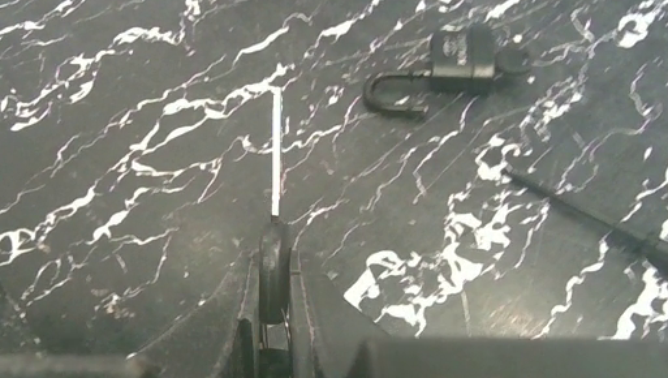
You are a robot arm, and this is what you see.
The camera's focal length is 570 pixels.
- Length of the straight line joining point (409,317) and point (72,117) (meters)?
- roughly 0.316 meters
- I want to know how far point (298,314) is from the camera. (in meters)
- Point (298,314) sits about 0.098 meters away.
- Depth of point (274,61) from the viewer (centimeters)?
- That's 48.9 centimeters.
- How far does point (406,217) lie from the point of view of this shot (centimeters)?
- It's roughly 40.4 centimeters from the lens.
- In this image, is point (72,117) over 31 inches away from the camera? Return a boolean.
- False
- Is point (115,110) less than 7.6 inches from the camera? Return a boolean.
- False
